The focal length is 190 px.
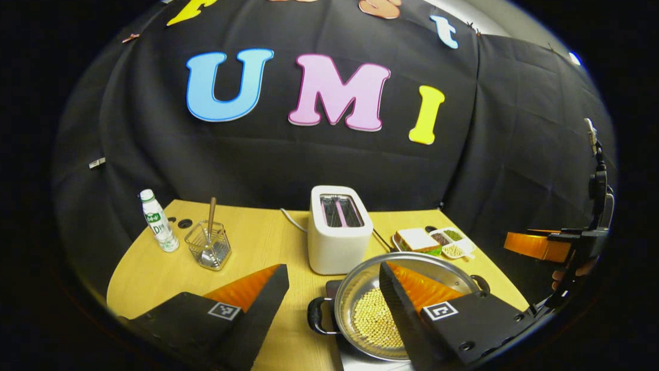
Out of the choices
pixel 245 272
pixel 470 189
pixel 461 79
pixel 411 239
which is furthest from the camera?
pixel 470 189

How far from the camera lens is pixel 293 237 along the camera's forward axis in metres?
0.55

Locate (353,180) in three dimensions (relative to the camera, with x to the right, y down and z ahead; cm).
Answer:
(10.1, -2.5, 79.6)

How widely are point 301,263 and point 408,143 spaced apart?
66.4 centimetres

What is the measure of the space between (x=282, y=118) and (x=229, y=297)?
650mm

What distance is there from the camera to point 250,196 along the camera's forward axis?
74.8cm

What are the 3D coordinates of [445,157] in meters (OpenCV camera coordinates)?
(0.575, -0.155, 0.824)

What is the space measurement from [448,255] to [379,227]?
9.98 inches

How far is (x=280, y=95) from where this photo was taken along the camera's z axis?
0.58m

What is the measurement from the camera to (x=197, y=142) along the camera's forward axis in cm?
58.4

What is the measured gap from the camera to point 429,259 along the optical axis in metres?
0.31

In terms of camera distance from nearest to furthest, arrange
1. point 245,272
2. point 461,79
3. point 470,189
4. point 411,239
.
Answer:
point 245,272
point 411,239
point 461,79
point 470,189

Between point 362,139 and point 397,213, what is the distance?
35.0 cm

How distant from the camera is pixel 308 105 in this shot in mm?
621

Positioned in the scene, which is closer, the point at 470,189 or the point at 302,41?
the point at 302,41

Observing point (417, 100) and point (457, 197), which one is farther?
point (457, 197)

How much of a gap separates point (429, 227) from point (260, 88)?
0.80 meters

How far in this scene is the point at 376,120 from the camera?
0.69 m

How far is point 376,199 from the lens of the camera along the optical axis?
868mm

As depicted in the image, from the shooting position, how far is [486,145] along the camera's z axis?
71.4cm

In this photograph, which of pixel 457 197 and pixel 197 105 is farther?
pixel 457 197

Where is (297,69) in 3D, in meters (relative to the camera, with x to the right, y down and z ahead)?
(-0.116, -0.450, 0.543)

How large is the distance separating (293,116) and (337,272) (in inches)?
22.56
